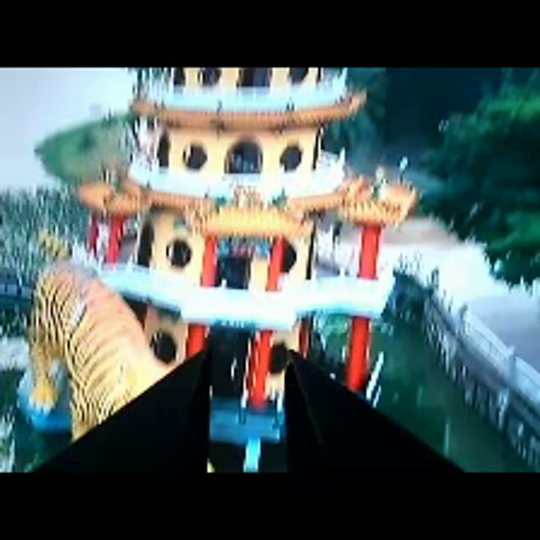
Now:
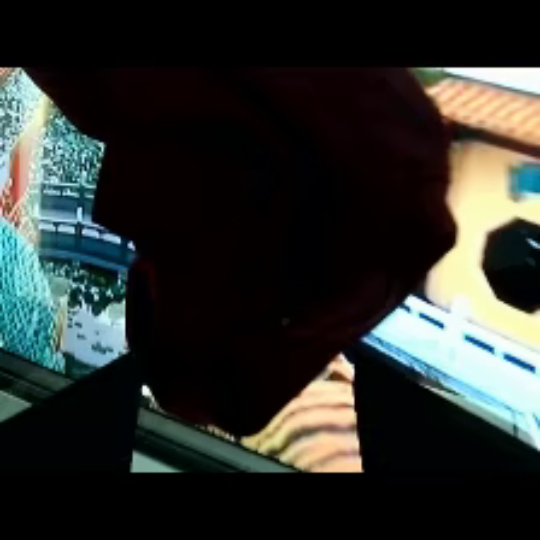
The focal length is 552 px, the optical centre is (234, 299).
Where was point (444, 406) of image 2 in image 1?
on the gripper
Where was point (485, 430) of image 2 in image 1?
on the gripper
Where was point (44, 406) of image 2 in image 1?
on the gripper
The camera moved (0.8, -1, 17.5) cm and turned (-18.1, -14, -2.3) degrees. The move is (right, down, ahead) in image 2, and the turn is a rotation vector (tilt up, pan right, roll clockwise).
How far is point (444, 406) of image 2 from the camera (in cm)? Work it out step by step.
In image 1: it moves with the camera, so can't triangulate
Depth by eye ~ 12.5 cm
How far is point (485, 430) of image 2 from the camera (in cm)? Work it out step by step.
In image 1: it moves with the camera, so can't triangulate
Depth by eye ~ 11.4 cm
